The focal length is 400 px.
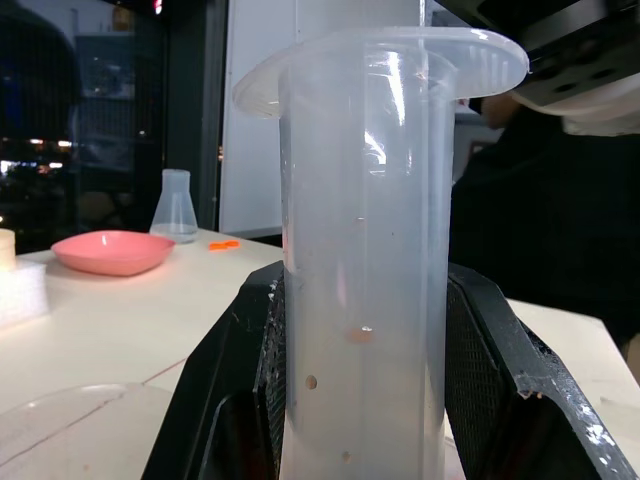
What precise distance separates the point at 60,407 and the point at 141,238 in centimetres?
44.1

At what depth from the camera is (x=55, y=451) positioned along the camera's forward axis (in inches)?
9.73

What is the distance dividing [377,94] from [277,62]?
0.022 m

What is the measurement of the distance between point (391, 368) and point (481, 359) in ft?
0.058

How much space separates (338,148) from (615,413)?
0.428 metres

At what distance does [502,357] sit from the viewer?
0.061 metres

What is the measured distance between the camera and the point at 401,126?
0.237 feet

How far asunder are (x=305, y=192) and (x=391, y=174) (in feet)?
0.057

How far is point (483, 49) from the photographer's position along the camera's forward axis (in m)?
0.070

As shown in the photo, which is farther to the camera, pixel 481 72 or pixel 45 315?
pixel 45 315

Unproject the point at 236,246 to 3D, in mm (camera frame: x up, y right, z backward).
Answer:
(-11, -167, -805)

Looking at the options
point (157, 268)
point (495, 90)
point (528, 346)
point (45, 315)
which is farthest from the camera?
point (157, 268)

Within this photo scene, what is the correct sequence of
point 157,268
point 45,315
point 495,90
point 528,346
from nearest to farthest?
point 528,346 < point 495,90 < point 45,315 < point 157,268

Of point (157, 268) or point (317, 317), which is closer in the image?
point (317, 317)

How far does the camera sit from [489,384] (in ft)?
0.205

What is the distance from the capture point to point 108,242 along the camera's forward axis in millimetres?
660

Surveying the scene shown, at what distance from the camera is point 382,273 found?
0.074 metres

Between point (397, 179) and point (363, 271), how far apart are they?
0.72 inches

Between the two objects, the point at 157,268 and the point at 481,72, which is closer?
the point at 481,72

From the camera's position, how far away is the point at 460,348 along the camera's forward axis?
75mm

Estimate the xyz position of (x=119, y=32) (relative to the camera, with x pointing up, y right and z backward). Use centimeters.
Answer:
(57.8, -55.0, -108.1)

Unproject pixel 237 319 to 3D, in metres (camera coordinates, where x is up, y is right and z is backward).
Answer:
(-0.015, -0.015, -0.075)

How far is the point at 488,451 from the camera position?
6.3 centimetres
